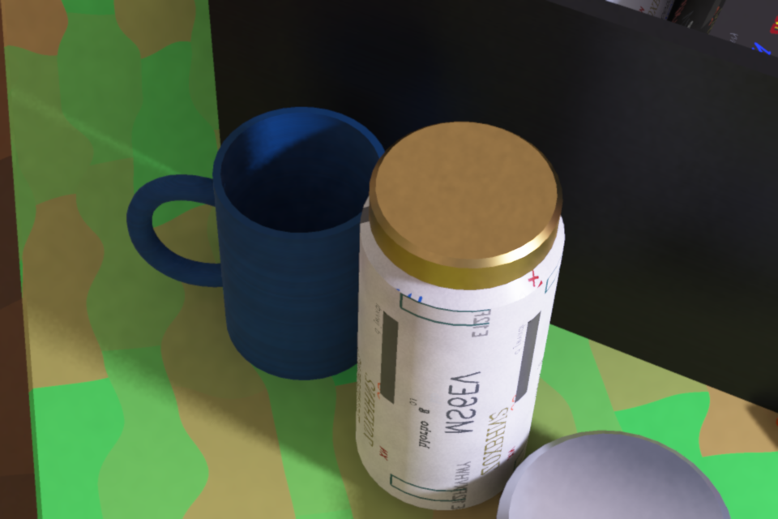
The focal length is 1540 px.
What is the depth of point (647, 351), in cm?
62.7
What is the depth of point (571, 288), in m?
0.62
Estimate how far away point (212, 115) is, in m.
0.71
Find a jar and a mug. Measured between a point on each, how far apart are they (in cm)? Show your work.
Jar: pixel (454, 310), depth: about 48.2 cm
Mug: pixel (267, 268), depth: about 56.8 cm
Difference across the image: about 6.6 cm
Depth difference = 56.8 - 48.2 = 8.6 cm
Straight-line distance = sqrt(difference across the image^2 + depth difference^2) = sqrt(6.6^2 + 8.6^2) = 10.8 cm
